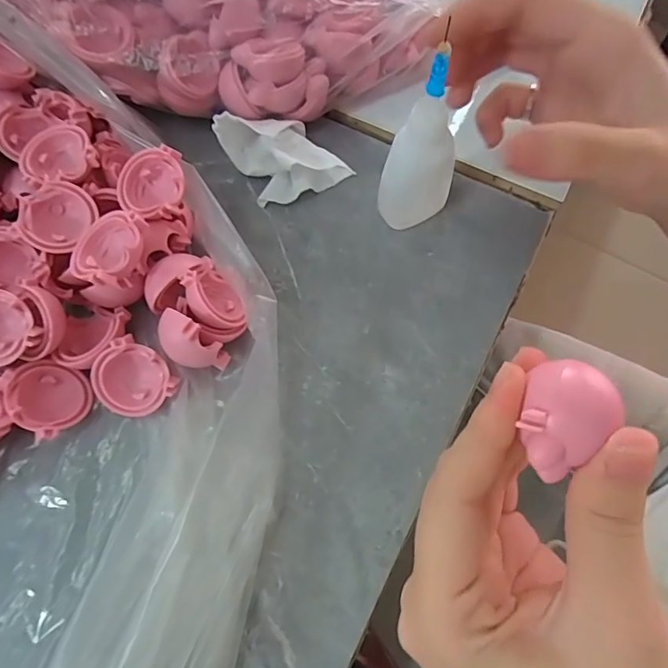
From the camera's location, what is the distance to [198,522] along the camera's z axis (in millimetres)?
186

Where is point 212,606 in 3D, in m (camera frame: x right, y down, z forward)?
(-0.041, 0.093, 0.176)

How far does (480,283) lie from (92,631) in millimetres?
204

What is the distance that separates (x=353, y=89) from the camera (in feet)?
0.863

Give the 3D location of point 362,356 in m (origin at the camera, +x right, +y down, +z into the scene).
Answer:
(0.013, 0.010, 0.220)

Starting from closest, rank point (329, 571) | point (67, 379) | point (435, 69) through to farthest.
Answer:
point (435, 69), point (329, 571), point (67, 379)

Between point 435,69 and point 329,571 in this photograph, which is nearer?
point 435,69

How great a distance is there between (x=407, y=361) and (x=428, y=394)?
17 millimetres

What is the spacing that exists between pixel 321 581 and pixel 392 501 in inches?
1.54

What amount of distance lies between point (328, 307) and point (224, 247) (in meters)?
0.053

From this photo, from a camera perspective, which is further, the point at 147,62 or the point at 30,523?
the point at 147,62

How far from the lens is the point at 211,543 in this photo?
185 millimetres

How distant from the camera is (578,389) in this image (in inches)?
5.25

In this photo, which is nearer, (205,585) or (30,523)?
(205,585)

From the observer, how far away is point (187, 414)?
0.684ft

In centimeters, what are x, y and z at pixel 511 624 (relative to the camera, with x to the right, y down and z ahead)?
(4.9, 7.9, 13.6)

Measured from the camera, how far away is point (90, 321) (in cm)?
22.2

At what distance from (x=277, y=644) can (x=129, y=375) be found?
0.387 ft

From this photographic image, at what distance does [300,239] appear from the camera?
0.242 metres

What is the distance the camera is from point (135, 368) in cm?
21.4

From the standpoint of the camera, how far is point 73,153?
0.729ft

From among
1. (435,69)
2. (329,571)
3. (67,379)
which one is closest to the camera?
(435,69)

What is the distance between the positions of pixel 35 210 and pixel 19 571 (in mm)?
140
